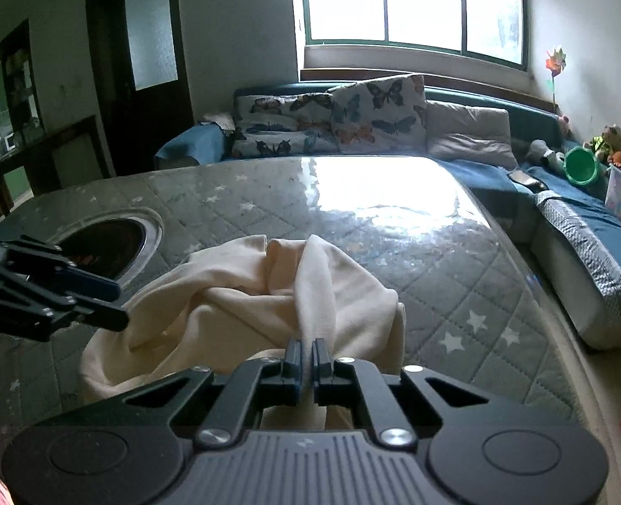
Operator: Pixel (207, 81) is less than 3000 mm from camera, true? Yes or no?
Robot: Yes.
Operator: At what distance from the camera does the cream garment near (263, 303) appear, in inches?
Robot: The z-distance from the camera to the cream garment near (263, 303) is 7.3 in.
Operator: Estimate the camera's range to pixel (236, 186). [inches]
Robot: The distance from the camera to pixel (236, 186) is 20.8 in.
